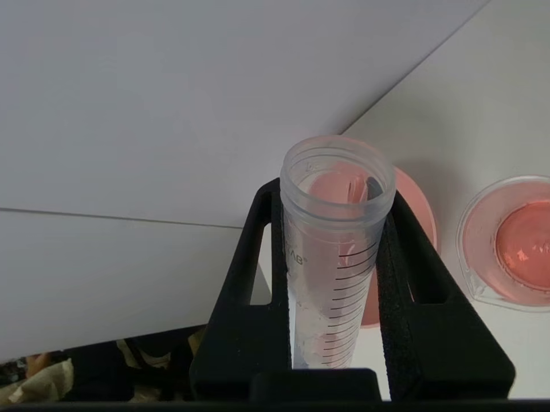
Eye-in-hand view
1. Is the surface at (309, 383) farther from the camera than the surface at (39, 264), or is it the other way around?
The more distant is the surface at (39, 264).
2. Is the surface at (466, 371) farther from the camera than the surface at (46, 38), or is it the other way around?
The more distant is the surface at (46, 38).
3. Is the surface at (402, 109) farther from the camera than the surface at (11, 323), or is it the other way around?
The more distant is the surface at (11, 323).
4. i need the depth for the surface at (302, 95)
The camera is 35.1 cm from the surface at (302, 95).
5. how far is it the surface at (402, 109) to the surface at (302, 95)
My estimate is 11.4 cm.
